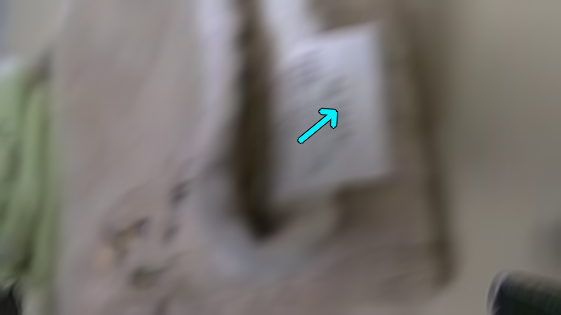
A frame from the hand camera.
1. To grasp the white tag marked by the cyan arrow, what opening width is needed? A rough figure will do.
2 centimetres
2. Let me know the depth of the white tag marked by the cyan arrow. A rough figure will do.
12 centimetres
